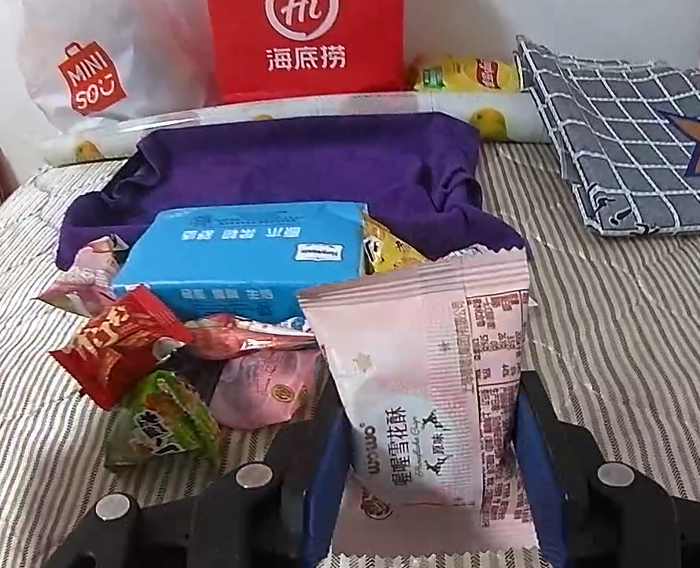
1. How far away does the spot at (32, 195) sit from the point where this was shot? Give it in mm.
521 mm.
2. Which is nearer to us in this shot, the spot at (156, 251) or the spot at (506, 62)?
The spot at (156, 251).
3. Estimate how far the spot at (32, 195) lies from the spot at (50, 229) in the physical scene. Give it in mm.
121 mm.
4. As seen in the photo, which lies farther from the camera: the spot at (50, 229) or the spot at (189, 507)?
The spot at (50, 229).
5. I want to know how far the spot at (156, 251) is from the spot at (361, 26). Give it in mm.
347 mm.
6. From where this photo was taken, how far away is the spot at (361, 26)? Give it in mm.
478 mm.
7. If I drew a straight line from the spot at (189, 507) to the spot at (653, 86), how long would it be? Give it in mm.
621 mm.
